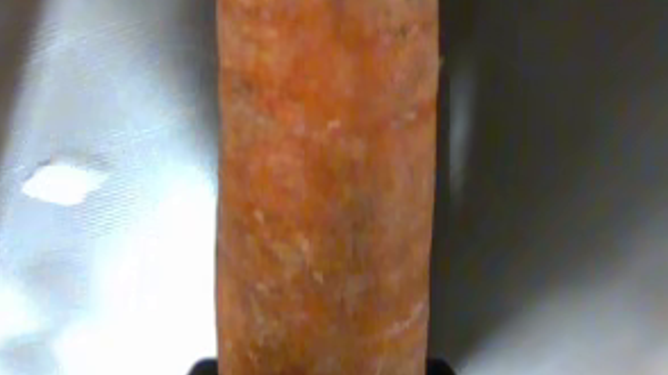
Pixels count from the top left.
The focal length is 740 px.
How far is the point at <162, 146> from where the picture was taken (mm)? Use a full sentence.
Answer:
The point at <162, 146> is at a depth of 83 mm.
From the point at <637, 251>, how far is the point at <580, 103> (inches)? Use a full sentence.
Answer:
In the real scene, the point at <637, 251> and the point at <580, 103> are separated by 0.9 in, point to point.
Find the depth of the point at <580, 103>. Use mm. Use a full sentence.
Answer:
Relative to the camera, the point at <580, 103> sits at a depth of 77 mm.
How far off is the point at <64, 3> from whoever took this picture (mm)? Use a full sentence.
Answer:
The camera sees the point at <64, 3> at a depth of 74 mm.
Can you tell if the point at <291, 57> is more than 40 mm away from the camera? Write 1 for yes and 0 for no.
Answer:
1
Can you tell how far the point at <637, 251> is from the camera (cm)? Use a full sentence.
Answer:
Looking through the camera, the point at <637, 251> is about 8.8 cm away.
